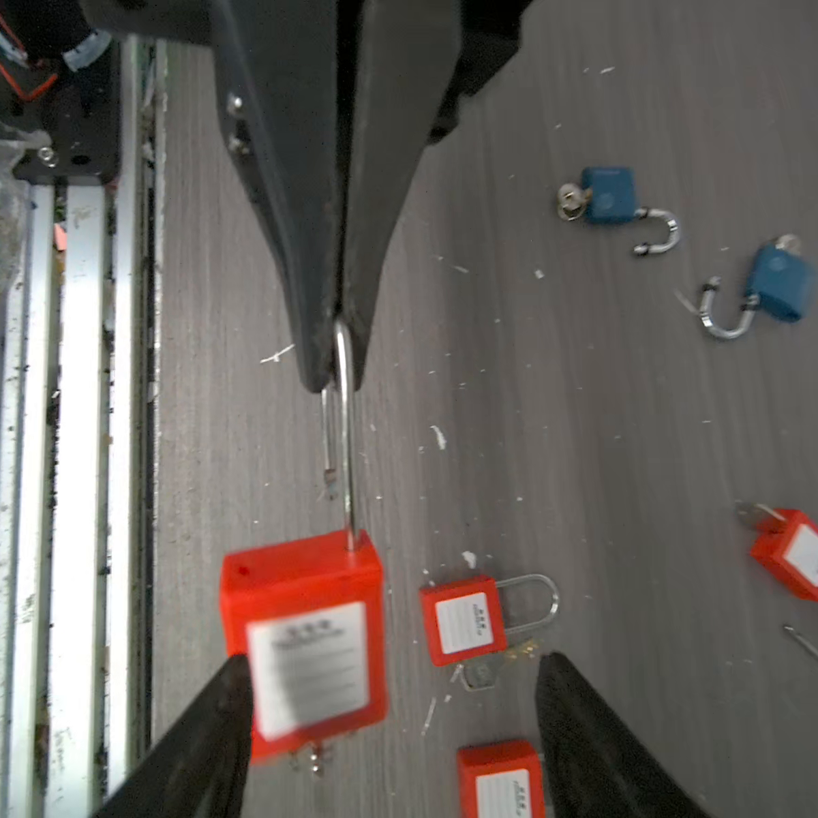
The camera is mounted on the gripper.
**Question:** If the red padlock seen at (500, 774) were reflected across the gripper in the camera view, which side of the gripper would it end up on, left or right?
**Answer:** Left.

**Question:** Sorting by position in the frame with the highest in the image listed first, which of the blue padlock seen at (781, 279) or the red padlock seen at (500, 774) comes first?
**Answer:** The blue padlock.

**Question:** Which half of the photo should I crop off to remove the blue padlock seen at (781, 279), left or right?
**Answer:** Right.

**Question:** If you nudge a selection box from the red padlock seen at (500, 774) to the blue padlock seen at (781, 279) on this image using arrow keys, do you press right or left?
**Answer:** Right.

